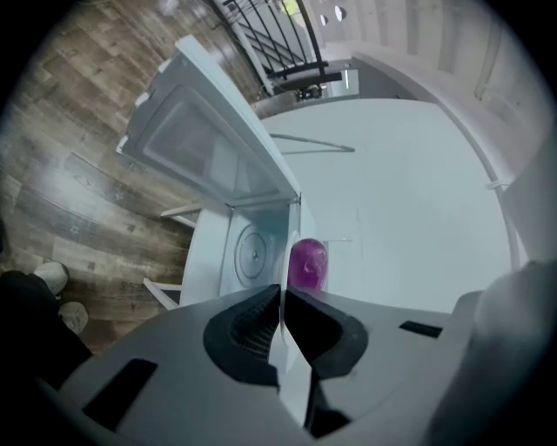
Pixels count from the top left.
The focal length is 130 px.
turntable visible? yes
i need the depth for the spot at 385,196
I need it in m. 0.560 m
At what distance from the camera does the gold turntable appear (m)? The camera can't see the gold turntable from here.
